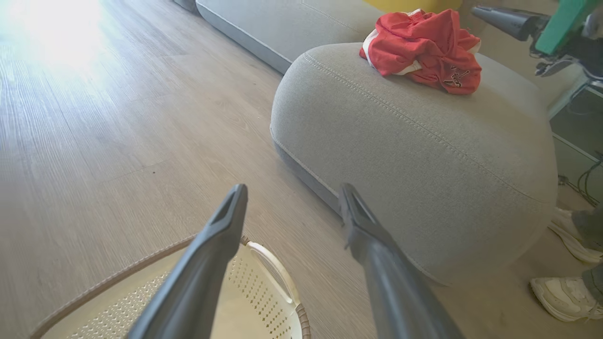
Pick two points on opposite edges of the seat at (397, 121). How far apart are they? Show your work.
Physical size ≈ 51.3 cm
Edges: (301, 54), (546, 226)
Size in the image = √((546 - 301)² + (226 - 54)²) = 299 px
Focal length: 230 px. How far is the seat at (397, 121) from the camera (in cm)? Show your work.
Depth = focal length × physical size / size in the image = 230 × 51.3 / 299 = 39.5 cm
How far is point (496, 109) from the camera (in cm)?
42.5
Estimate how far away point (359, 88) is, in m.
0.425
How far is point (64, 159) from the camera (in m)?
0.536
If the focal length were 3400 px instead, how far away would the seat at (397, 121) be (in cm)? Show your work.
Depth = focal length × physical size / size in the image = 3400 × 51.3 / 299 = 583.3 cm
